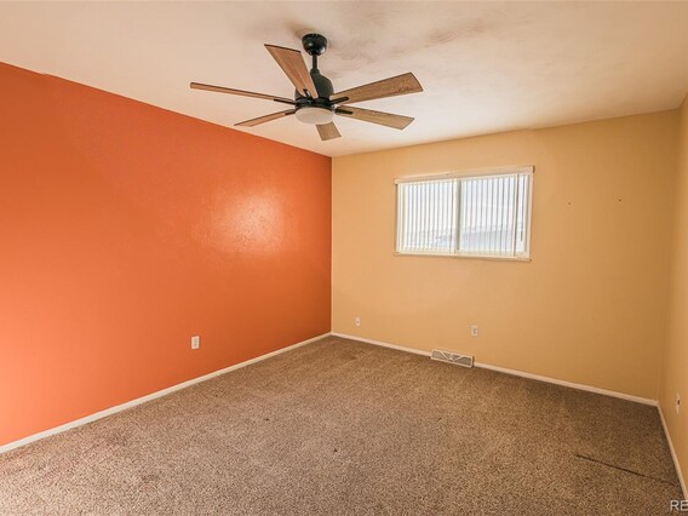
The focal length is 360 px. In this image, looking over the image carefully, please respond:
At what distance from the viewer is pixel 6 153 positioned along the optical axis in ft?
7.82

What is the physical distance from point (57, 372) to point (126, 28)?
7.57 feet

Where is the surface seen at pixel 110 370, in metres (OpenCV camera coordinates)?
(-1.83, 0.88, 2.93)

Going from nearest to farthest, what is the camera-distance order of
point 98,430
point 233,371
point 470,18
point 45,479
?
point 470,18 → point 45,479 → point 98,430 → point 233,371

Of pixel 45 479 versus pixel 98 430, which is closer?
pixel 45 479

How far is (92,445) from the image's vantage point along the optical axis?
250 centimetres

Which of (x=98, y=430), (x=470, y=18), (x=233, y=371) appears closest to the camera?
(x=470, y=18)

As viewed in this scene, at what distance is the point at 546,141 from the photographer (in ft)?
11.1

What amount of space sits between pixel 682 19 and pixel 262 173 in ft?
11.4

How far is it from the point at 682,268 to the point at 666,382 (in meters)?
0.94

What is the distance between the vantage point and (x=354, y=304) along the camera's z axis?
4.91 m

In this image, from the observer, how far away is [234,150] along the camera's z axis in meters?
3.74

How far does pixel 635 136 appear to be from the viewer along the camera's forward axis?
2941mm

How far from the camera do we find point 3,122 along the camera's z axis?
2361 millimetres

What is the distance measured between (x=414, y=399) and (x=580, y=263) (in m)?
1.98

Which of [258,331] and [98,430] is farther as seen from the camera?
[258,331]

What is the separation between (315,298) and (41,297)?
2.87m

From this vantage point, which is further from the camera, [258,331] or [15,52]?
[258,331]

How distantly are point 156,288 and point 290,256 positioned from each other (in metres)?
1.61

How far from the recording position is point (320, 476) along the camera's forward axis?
2136mm

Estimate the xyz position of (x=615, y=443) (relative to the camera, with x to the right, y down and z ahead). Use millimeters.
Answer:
(1878, 1282, 2397)

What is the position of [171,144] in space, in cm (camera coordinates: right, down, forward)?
(-150, -99, 323)

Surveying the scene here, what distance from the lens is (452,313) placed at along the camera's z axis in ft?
13.3
